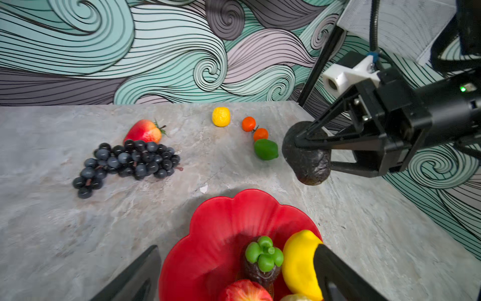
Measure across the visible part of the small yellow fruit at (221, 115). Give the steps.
Physical span ≈ 5.0 cm
Edge pixels: (221, 107), (221, 126)
Span in pixels = 126 - 107 = 19 px
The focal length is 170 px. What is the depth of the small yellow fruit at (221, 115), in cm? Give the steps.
Distance = focal length * physical span / span in pixels = 170 * 5.0 / 19 = 44.7 cm
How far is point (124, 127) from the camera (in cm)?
40.2
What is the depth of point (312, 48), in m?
0.67
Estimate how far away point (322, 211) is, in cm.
38.2
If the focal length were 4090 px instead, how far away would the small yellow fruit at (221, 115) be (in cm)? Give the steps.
Distance = focal length * physical span / span in pixels = 4090 * 5.0 / 19 = 1076.3 cm
